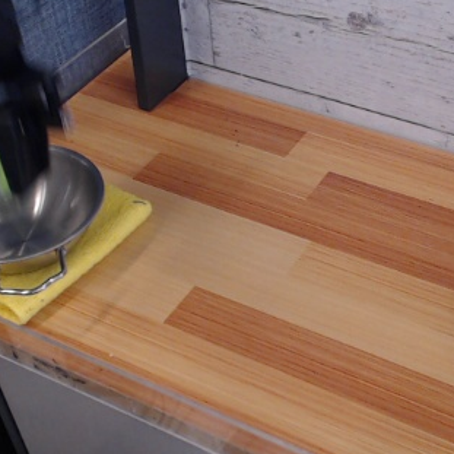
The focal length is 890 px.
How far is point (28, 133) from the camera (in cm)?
43.2
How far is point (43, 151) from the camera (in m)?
0.46
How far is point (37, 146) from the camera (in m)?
0.46
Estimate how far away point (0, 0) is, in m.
0.43
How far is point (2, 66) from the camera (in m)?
0.43
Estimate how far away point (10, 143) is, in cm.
42.9
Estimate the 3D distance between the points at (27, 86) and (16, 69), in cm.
1.7
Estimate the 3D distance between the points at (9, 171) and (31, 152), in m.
0.02
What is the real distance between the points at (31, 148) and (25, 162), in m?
0.02
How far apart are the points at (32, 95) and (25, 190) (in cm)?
4.8
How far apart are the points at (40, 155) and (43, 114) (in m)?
0.04
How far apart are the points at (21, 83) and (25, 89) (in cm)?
1.8
